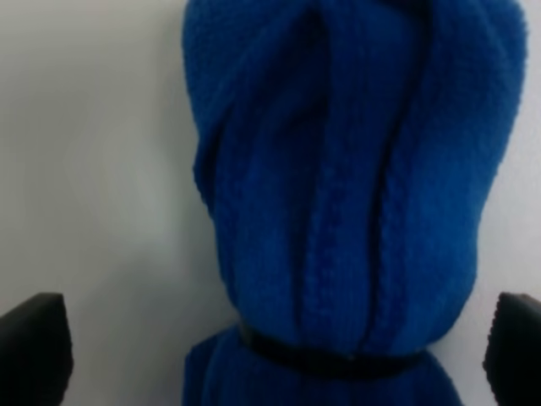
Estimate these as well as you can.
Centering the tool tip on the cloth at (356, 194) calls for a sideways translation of 1.1 centimeters right.
